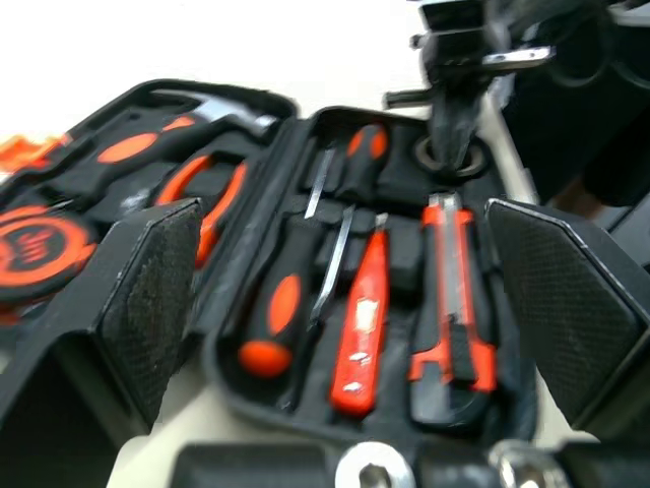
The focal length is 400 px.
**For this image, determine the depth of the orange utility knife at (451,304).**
19.6 cm

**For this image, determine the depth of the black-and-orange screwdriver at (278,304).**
18.6 cm

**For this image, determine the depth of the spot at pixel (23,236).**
19.8 cm

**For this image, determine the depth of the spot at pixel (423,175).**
27.6 cm

